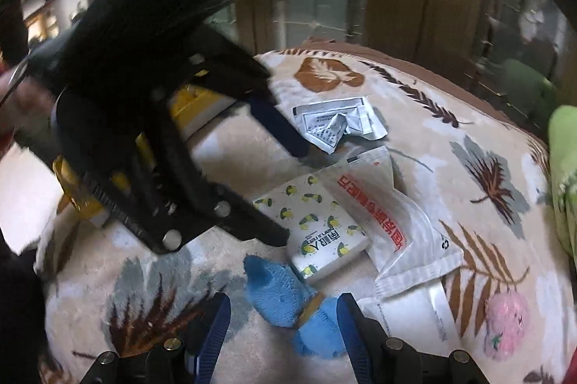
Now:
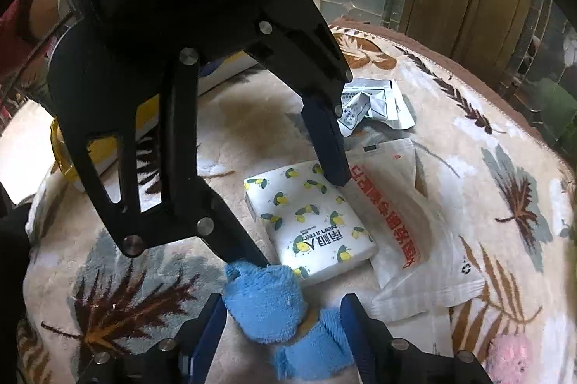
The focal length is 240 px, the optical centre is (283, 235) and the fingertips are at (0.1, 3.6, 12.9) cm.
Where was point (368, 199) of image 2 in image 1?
[357, 202]
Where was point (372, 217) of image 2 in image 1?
[362, 216]
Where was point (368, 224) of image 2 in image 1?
[360, 222]
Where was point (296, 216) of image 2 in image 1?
[300, 225]
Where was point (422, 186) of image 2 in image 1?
[400, 184]
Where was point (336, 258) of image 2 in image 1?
[337, 254]
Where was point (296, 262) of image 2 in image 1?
[305, 262]
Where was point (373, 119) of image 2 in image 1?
[351, 135]
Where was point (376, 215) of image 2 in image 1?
[365, 213]
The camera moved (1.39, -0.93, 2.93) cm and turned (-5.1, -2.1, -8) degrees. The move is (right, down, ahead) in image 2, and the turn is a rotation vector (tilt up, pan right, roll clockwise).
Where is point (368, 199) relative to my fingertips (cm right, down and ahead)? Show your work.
Match in image 1: (357, 202)
Lens distortion: small
With the camera's turn undone = (357, 202) rotated by (5.1, 2.1, 8) degrees = (373, 191)
Shift in y = 191 − 199 = -8 px, too small to triangulate
Estimated depth ≈ 14.0 cm
Right of the camera ≈ 5.2 cm
Down from the camera ≈ -2.2 cm
From the fingertips = (right, down, depth) − fingertips = (5.2, -2.2, 14.0) − (0.1, 3.6, 12.9) = (5.1, -5.8, 1.1) cm
Between the fingers? no
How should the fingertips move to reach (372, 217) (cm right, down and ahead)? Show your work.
Match in image 1: (362, 216)
Lens distortion: too large to triangulate
Estimated depth ≈ 13.7 cm
Right of the camera ≈ 5.3 cm
Down from the camera ≈ -1.1 cm
From the fingertips = (right, down, depth) − fingertips = (5.3, -1.1, 13.7) − (0.1, 3.6, 12.9) = (5.2, -4.7, 0.8) cm
Between the fingers? no
